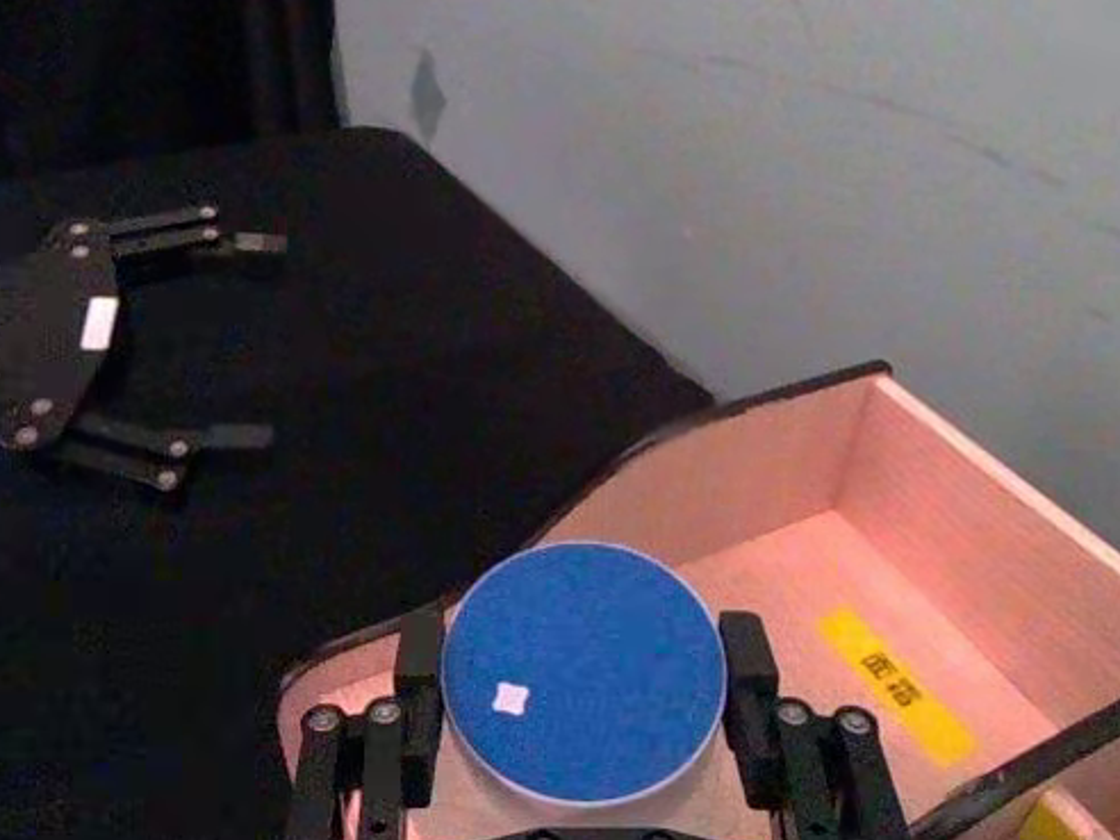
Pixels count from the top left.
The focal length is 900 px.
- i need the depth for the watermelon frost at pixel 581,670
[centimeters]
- 15 centimeters
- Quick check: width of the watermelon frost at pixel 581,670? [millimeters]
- 47 millimeters
